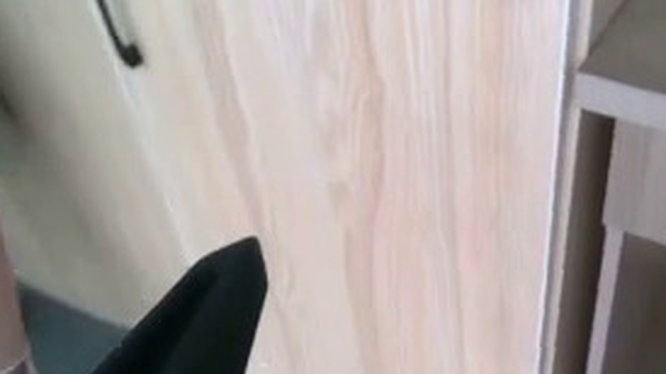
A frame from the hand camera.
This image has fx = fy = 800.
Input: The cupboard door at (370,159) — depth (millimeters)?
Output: 722 millimeters
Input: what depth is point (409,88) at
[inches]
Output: 25.4 inches
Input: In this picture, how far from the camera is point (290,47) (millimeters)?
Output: 691 millimeters
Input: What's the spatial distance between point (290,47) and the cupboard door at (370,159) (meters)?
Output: 0.115 meters
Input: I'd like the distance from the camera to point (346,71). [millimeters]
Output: 672 millimeters
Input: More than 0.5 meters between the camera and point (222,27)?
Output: yes
